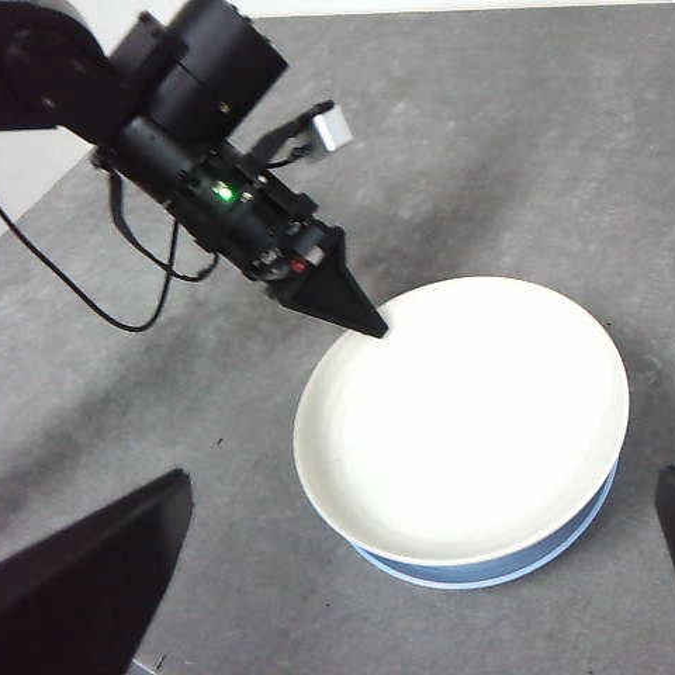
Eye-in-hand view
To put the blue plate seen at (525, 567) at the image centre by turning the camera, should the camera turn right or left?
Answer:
Right
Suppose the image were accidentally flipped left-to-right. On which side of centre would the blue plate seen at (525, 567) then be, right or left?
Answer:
Left
